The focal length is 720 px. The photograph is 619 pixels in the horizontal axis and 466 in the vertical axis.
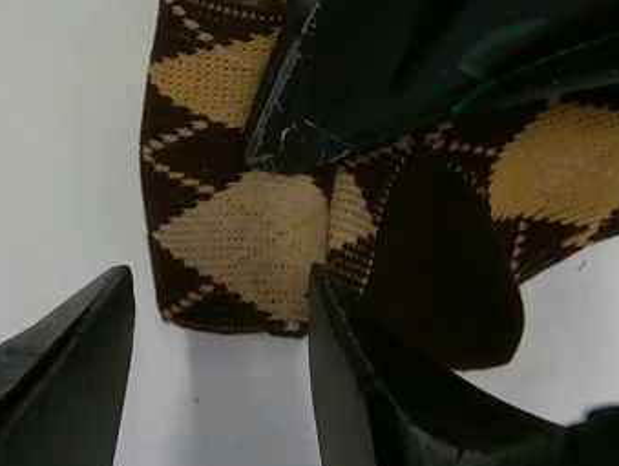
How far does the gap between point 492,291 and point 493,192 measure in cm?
2.4

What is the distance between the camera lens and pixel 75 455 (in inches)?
4.05

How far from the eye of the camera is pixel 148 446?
0.668 ft

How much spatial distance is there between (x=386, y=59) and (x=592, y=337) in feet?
0.359

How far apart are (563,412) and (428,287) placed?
62 mm

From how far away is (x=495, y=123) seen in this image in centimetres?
17.6

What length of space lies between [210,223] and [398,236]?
4.6 cm

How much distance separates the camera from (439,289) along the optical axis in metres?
0.182

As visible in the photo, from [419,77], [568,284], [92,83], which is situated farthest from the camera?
[568,284]

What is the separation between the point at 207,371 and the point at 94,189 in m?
0.059

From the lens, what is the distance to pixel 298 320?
0.184m

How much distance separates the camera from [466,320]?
183 mm

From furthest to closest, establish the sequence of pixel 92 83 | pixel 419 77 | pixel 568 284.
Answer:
pixel 568 284, pixel 92 83, pixel 419 77

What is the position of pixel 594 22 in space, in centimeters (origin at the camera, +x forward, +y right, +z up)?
(13.4, 5.2, 3.9)

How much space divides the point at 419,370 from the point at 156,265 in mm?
95

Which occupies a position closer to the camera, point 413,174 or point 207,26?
point 207,26

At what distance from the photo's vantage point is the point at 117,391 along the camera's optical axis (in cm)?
13.4

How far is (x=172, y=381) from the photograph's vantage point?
198 millimetres

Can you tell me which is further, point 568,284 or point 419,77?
point 568,284

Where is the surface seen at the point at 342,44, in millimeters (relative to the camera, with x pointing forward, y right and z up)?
(136, 6, 36)

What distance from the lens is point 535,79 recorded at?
0.140 m

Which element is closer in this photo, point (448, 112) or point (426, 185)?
point (448, 112)

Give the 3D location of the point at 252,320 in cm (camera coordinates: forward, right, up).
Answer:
(18.1, -1.5, -2.2)
